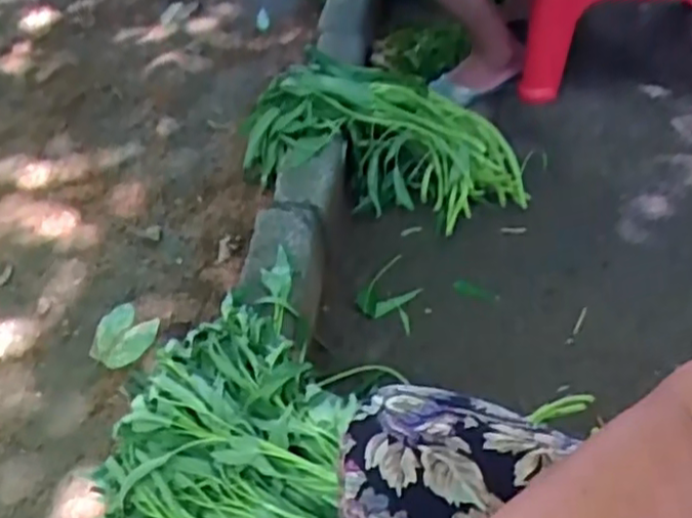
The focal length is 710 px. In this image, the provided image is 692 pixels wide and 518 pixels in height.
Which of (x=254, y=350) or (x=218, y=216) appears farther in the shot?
(x=218, y=216)

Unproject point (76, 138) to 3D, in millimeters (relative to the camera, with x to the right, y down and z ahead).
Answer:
(-509, -228, 1365)

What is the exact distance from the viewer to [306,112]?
1077mm

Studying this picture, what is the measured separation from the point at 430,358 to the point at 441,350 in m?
0.019

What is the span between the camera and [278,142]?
1.111 m

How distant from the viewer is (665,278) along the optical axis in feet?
3.254

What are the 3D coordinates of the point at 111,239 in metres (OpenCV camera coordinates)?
(-0.378, -0.032, 1.163)

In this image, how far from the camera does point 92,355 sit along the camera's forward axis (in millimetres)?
1011

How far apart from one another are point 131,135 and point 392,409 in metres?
1.052

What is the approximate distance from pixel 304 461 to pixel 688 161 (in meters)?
0.894

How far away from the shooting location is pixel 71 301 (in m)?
1.079

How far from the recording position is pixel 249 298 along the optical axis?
912 mm

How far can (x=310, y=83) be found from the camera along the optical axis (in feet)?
3.546

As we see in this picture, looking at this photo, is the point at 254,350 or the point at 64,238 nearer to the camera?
the point at 254,350

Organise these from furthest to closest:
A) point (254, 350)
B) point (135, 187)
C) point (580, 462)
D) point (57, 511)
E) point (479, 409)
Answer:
point (135, 187), point (57, 511), point (254, 350), point (479, 409), point (580, 462)

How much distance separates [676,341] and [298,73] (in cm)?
68.2

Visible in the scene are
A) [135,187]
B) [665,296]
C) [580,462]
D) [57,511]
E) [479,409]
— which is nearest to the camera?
[580,462]

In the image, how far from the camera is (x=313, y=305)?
992 mm

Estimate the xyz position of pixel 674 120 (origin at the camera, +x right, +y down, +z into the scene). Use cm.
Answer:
(60.6, -25.7, 127.5)

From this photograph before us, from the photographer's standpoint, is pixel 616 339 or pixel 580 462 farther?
pixel 616 339

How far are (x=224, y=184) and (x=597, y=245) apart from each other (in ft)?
2.006

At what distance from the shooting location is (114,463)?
0.761 metres

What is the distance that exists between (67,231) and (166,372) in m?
0.529
